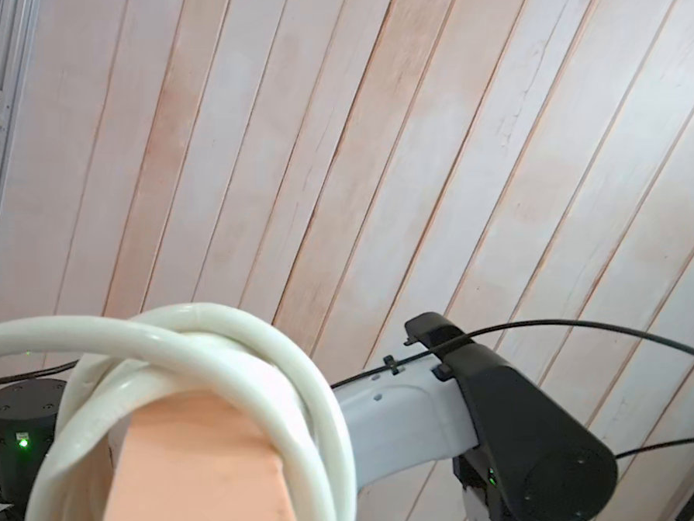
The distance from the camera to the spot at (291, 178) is 70.5 cm.
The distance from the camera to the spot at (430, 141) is 71.6 cm.
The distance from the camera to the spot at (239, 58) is 68.5 cm.
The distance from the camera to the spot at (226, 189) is 69.9 cm.
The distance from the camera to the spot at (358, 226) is 71.9 cm.
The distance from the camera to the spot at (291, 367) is 11.7 cm.
